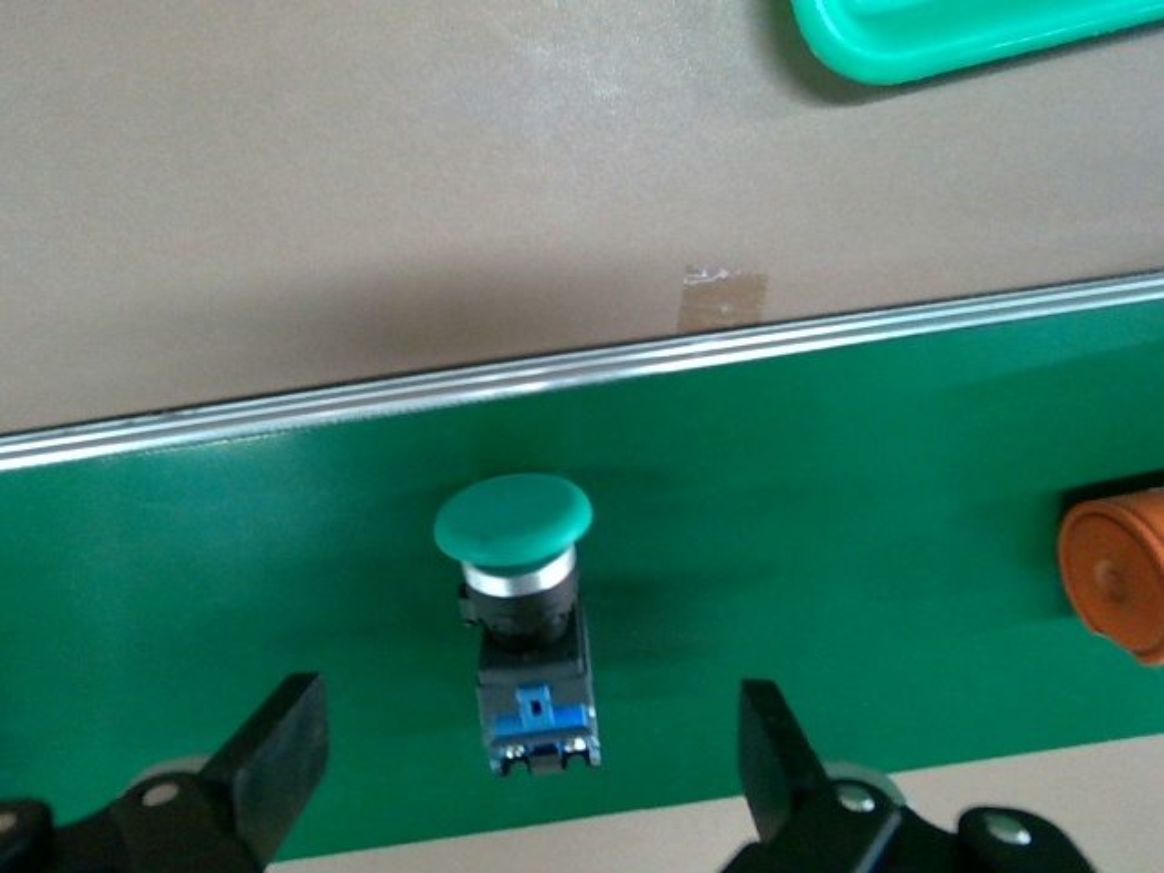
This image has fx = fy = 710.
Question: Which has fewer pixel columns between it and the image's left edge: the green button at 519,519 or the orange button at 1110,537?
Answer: the green button

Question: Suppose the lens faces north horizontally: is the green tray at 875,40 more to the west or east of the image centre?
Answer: east

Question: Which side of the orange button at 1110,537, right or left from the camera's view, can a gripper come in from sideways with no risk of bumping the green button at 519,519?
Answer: right

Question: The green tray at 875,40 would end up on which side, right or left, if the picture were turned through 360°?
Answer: right

